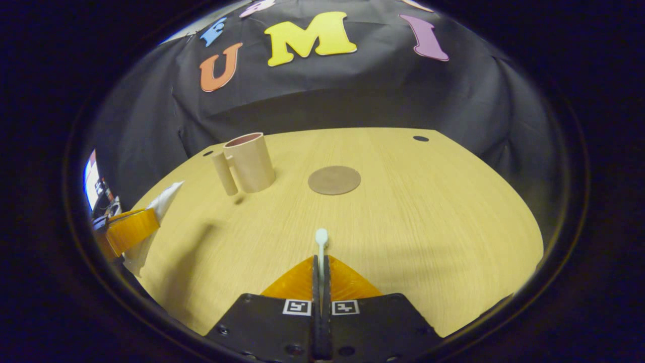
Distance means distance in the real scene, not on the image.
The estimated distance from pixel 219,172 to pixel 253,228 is 10.6 cm.
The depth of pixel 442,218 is 16.5 cm.
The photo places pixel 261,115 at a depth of 56.3 cm.
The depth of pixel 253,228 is 19.1 cm.
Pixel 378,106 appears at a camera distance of 48.0 cm.
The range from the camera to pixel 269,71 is 44.9 cm.
